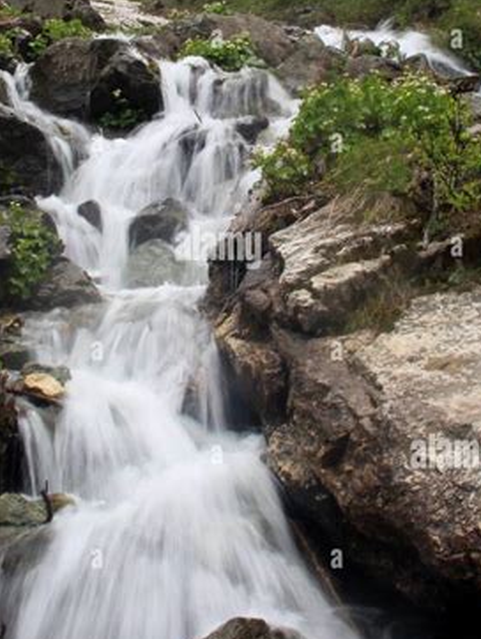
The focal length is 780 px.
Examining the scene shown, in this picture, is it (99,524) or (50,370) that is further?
(50,370)

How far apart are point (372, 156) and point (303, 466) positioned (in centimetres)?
356

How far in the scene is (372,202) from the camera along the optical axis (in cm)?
799

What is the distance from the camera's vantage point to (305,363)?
7.06 meters

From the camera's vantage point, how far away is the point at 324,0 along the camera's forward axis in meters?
30.5

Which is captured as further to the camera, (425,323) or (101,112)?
(101,112)

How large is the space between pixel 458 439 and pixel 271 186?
16.6 ft

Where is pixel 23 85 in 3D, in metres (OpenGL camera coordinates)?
(-4.35, 4.69, -15.44)

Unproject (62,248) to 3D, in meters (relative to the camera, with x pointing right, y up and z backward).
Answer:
(-2.55, 1.02, -11.14)

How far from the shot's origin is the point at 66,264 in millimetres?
11010

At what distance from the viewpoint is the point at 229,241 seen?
31.9 feet

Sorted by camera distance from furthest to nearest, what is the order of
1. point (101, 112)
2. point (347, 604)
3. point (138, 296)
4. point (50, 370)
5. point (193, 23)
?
1. point (193, 23)
2. point (101, 112)
3. point (138, 296)
4. point (50, 370)
5. point (347, 604)

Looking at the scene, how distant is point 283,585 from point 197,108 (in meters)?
11.6

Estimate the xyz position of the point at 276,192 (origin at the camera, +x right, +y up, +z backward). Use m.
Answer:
(0.45, 1.61, -9.83)

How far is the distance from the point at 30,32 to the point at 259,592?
15.4 m

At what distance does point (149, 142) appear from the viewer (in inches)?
575

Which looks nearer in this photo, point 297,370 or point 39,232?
point 297,370

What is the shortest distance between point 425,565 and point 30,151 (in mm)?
9487

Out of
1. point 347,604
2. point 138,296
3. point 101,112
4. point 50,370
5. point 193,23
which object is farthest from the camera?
point 193,23

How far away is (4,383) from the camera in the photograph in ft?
25.1

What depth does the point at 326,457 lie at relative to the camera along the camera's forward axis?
650cm

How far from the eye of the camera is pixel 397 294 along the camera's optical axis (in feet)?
24.0

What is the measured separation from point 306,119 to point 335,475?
4.81 metres
